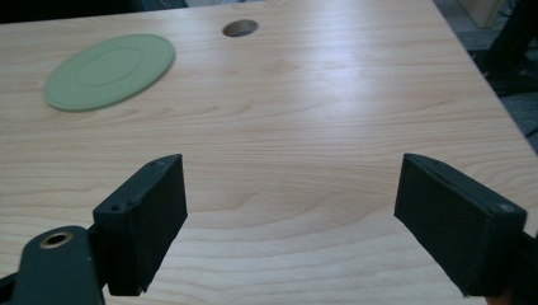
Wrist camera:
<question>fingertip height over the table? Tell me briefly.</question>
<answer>I'd estimate 8.0 cm.</answer>
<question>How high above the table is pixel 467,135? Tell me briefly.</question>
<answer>It's 0.0 cm up.</answer>
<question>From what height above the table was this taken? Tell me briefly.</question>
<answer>The camera is at 17.0 cm.</answer>
